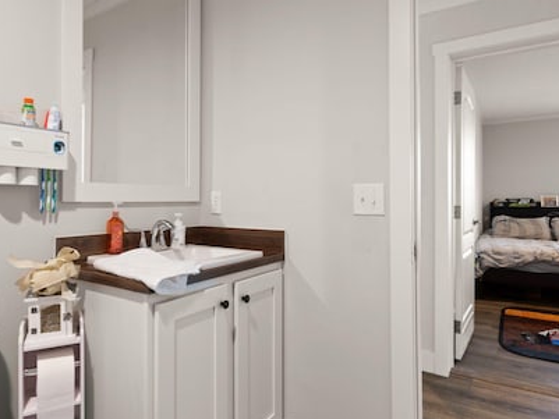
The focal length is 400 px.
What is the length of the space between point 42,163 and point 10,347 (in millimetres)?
615

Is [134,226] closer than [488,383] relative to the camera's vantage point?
Yes

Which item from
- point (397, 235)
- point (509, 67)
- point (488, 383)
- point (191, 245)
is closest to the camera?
point (397, 235)

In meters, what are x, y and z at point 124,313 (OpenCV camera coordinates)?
(-0.46, 0.31, 1.16)

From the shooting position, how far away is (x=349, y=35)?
159 centimetres

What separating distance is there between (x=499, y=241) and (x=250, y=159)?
433cm

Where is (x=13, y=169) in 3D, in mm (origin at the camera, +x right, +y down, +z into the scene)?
(-836, -127, 1215)

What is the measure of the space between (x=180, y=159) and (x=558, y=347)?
3050 millimetres

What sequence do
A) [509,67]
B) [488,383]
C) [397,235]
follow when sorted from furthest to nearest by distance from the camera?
[509,67]
[488,383]
[397,235]

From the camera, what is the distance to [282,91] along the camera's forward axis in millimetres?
1733

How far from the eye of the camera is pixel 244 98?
184 centimetres

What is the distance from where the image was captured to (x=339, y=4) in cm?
160

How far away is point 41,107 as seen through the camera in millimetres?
1344

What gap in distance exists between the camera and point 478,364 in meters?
2.75

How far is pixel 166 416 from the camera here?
1159 millimetres

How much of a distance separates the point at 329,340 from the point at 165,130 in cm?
118

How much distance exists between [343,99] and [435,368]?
6.33 ft

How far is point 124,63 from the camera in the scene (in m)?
1.67

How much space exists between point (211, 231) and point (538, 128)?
6.41 metres

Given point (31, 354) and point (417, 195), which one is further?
point (417, 195)

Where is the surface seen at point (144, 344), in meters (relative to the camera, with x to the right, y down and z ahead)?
(-0.38, 0.38, 1.12)

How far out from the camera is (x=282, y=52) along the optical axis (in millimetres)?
1732

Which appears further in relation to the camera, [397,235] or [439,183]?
[439,183]
